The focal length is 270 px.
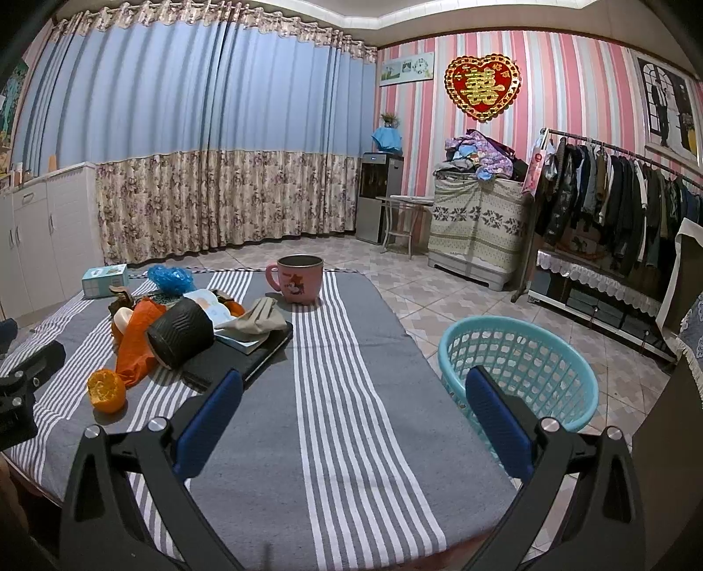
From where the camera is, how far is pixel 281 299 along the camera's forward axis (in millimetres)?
462

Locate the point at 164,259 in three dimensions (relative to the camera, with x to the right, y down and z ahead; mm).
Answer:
(-1726, -265, 2031)

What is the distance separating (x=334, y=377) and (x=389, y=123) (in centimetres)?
315.0

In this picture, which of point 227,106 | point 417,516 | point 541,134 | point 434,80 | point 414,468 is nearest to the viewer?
point 417,516

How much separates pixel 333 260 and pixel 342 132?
5.169ft

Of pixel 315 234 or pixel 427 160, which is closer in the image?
pixel 427 160

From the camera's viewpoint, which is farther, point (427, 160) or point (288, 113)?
point (427, 160)

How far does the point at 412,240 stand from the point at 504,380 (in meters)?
2.452

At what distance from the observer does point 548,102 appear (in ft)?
4.814

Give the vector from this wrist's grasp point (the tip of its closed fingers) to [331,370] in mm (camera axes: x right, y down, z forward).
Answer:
(-26, 59, 174)

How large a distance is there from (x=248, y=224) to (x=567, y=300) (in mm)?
2885

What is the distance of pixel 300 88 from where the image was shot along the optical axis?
220.4 centimetres

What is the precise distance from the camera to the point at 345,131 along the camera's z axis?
107.35 inches

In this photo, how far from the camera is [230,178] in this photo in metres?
2.175

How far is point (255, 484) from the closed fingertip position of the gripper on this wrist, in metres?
0.140

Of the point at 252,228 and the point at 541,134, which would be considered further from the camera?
the point at 252,228

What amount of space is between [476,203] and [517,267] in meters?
0.633

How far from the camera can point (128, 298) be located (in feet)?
1.133

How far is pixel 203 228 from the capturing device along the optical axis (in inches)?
85.40

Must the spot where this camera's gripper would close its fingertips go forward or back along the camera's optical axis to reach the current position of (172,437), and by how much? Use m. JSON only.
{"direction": "back", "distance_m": 0.071}

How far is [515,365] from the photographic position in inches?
15.82

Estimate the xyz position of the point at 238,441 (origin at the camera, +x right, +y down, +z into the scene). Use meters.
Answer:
(-0.100, 0.134, 0.194)

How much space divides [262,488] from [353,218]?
3220 millimetres

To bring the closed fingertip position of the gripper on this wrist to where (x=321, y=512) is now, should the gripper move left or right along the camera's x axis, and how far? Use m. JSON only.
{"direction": "left", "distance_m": 0.023}

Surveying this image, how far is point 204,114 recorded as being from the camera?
5.736ft

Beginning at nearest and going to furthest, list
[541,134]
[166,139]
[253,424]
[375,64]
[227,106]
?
1. [253,424]
2. [541,134]
3. [166,139]
4. [227,106]
5. [375,64]

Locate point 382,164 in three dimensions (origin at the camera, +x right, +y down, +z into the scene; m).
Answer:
(0.320, -1.342, 2.725)
